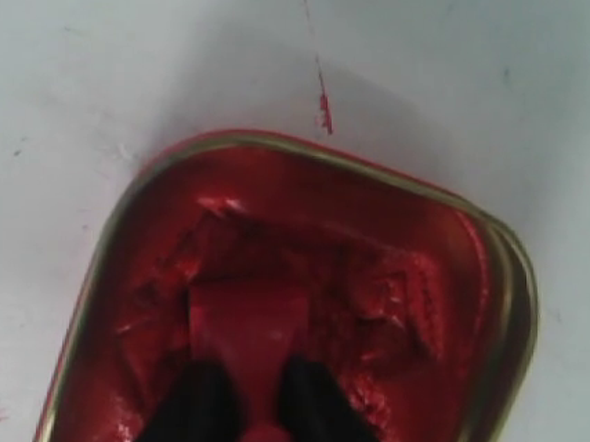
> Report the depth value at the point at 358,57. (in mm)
135
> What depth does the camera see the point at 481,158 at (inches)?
5.7
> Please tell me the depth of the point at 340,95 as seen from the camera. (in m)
0.135
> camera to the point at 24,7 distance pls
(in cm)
11.9
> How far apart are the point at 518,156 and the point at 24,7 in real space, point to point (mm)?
101
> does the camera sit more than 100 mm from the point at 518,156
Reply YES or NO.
YES
